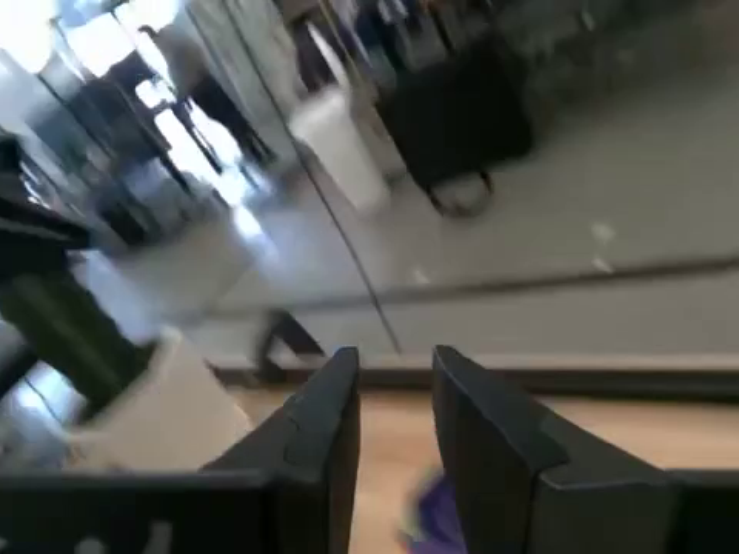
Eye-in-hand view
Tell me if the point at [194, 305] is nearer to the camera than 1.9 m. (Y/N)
N
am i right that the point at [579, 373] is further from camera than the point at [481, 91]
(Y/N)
N
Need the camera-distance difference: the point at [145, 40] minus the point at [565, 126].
1.27 m
